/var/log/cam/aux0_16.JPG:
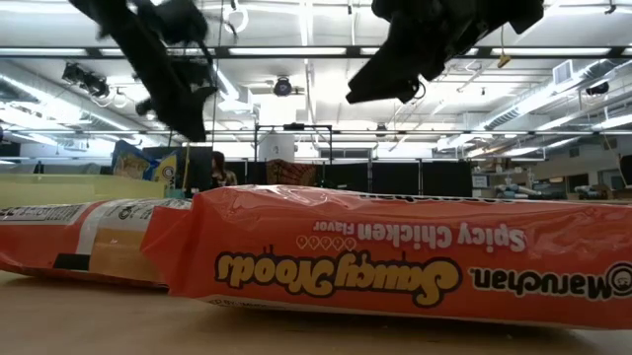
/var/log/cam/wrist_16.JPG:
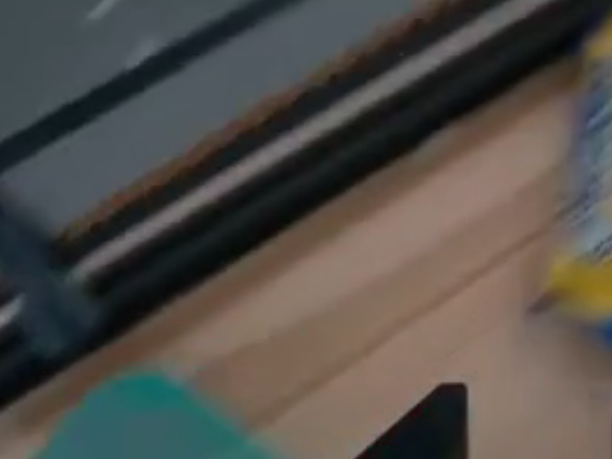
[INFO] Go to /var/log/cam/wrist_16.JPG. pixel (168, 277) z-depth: 30.6 centimetres.
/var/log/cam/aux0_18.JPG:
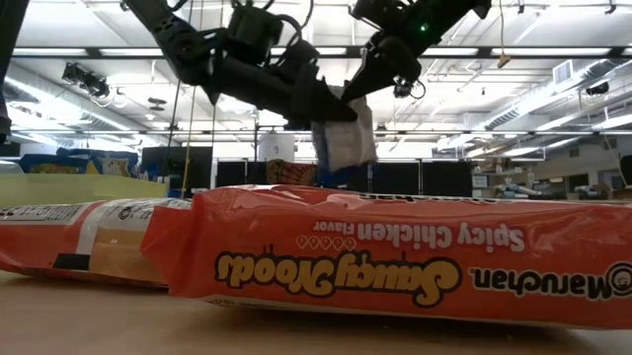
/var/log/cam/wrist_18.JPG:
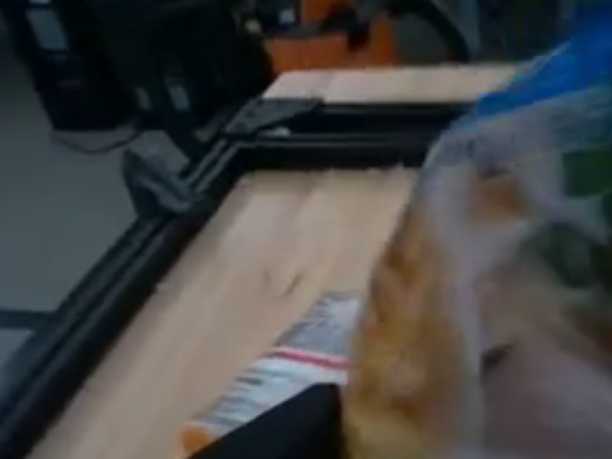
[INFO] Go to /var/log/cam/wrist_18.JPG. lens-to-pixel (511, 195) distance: 8.4 centimetres.
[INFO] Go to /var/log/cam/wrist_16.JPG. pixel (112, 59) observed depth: 158.4 centimetres.
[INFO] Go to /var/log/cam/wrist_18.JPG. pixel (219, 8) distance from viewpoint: 247.7 centimetres.
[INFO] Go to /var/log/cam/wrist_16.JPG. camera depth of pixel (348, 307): 29.4 centimetres.
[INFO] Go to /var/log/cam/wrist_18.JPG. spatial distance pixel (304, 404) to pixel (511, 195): 3.8 centimetres.
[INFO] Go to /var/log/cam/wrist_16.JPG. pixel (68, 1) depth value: 168.9 centimetres.
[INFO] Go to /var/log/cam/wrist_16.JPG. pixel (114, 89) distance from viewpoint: 154.7 centimetres.
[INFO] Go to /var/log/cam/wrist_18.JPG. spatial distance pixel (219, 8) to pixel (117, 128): 72.6 centimetres.
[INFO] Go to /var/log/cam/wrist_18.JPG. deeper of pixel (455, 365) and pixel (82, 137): Pixel (82, 137).
